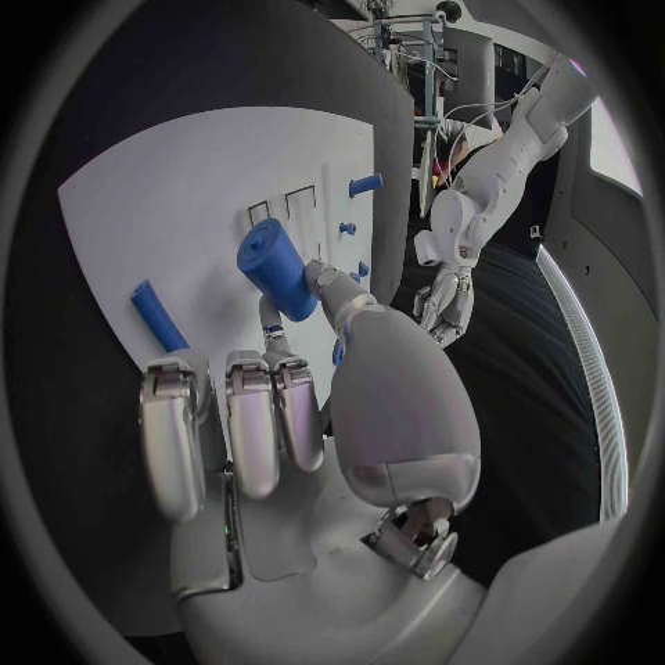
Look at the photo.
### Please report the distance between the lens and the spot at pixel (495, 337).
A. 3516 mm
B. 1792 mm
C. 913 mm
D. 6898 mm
C.

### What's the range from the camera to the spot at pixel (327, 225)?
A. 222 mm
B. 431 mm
A.

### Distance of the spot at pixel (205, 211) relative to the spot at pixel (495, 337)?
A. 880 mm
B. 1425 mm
B.

